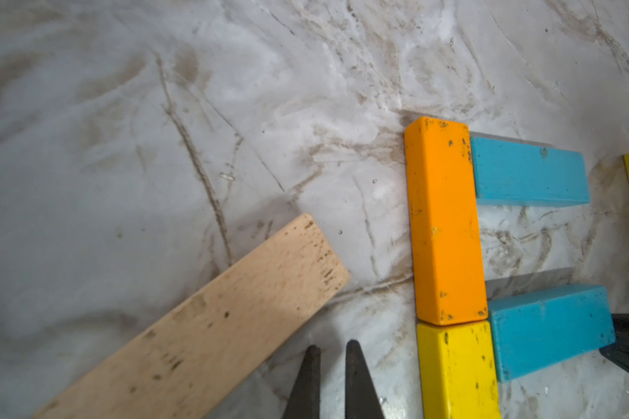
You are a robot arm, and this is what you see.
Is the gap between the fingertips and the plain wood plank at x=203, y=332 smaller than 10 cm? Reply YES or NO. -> YES.
